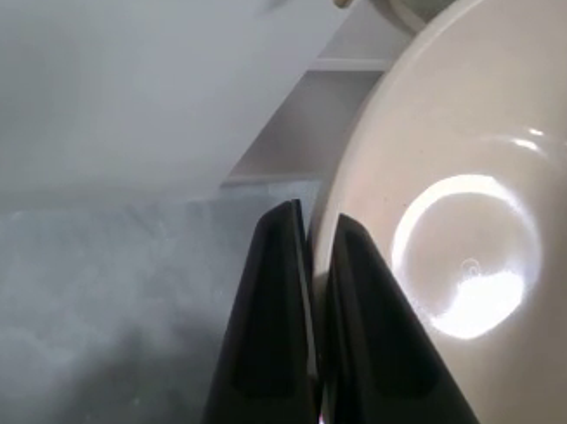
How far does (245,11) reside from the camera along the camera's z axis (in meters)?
0.368

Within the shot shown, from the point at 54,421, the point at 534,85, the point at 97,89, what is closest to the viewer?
the point at 534,85

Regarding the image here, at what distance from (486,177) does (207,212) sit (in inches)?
27.42

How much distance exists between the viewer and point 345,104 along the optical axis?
89.5cm

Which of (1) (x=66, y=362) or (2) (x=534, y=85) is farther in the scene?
(1) (x=66, y=362)

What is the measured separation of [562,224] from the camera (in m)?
0.180

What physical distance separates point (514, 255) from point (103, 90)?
343mm

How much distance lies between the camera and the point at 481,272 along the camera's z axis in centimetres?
17.7

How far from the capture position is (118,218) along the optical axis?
2.591ft

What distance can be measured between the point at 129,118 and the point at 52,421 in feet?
1.440

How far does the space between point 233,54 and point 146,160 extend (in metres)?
0.222

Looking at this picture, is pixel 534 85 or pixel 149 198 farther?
pixel 149 198

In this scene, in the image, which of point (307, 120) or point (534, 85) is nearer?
point (534, 85)

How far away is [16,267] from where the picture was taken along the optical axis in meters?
0.718

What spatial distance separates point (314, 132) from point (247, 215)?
16.2 cm

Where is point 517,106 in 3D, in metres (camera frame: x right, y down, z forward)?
(0.067, -0.030, 0.165)

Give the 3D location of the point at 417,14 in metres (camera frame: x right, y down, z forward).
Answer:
(0.123, -0.181, 0.536)

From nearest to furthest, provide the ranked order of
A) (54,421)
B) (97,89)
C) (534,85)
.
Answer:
(534,85) < (97,89) < (54,421)

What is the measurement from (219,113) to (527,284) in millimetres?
383

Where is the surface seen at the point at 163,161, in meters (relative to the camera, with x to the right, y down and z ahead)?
(-0.131, -0.054, 0.619)

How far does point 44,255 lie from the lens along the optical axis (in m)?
0.736

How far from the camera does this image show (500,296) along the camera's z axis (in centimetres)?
17.9

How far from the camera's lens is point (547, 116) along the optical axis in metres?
0.168
